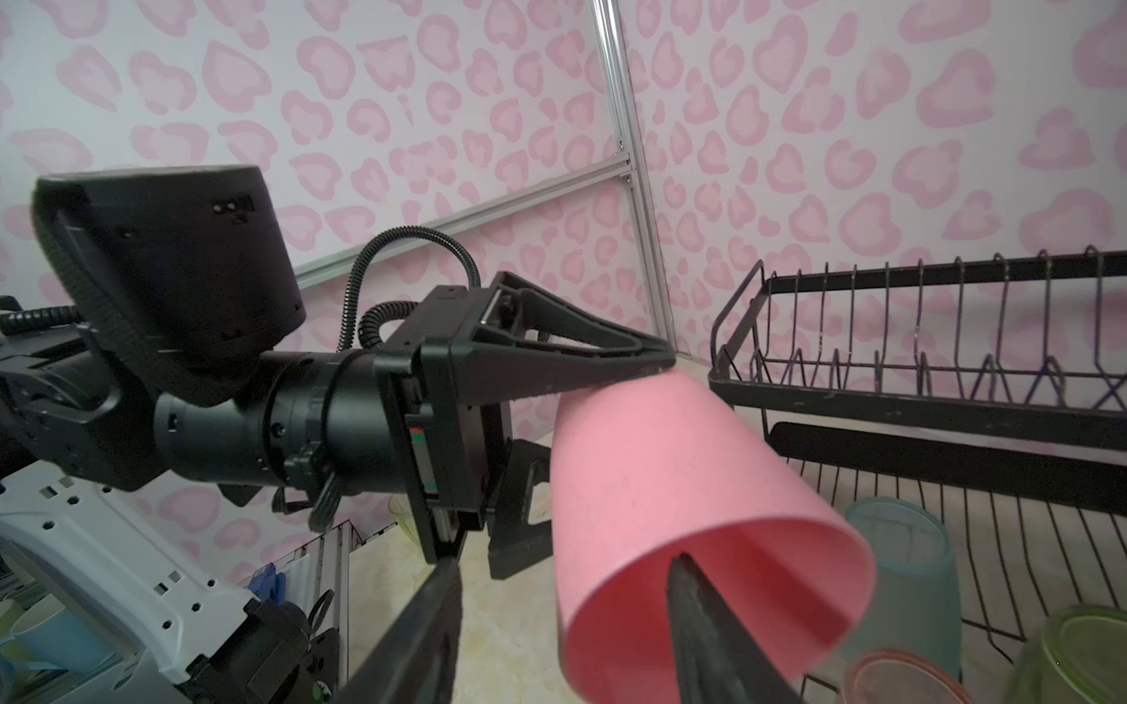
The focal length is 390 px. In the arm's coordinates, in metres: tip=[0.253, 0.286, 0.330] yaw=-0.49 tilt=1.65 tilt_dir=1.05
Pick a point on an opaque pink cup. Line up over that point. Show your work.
Opaque pink cup: pixel (671, 482)
Spot straight below the gripper: (570, 602)
Error right in the picture: about 0.031 m
Error up in the picture: about 0.011 m
Picture right, in the arm's axes = (cos(yaw), sin(yaw)) = (cos(-0.49), sin(-0.49)) = (0.882, -0.471)
Picture up, in the arm's axes = (-sin(yaw), cos(yaw)) = (0.471, 0.882)
Move = error right * picture right + error up * picture up = 0.031 * (0.882, -0.471) + 0.011 * (0.471, 0.882) = (0.033, -0.005) m
New position = tip + move = (0.253, 0.286) + (0.033, -0.005) = (0.286, 0.281) m
Length of the move = sqrt(0.033^2 + (-0.005)^2) = 0.033 m
Lined up before moving (within 0.02 m)? 0.033 >= 0.02, so no
